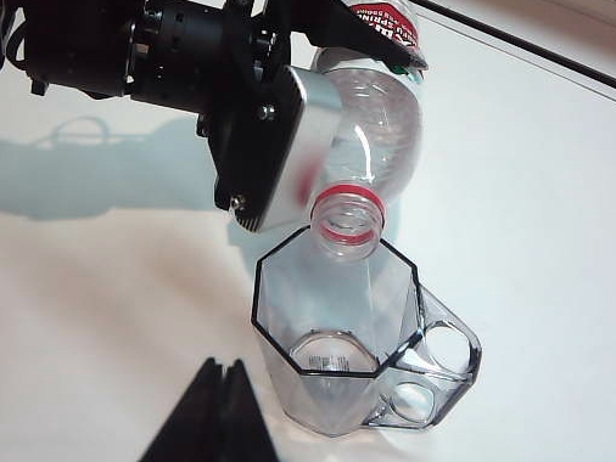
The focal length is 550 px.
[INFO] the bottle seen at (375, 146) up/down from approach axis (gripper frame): 4.2 cm down.
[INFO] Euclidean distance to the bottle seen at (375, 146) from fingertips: 17.3 cm.
